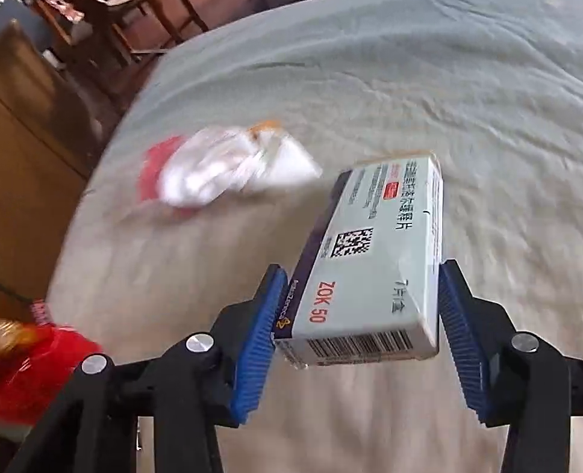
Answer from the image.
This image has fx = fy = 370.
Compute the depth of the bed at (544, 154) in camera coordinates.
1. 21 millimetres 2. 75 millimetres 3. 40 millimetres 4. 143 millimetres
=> 4
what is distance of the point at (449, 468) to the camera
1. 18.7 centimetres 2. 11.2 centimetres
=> 2
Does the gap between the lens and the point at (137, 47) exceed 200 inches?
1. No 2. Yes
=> 1
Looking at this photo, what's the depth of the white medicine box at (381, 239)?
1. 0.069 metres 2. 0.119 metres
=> 2
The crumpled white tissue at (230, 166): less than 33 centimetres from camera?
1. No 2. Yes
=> 2
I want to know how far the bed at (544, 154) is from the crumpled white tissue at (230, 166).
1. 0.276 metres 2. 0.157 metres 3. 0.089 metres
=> 2
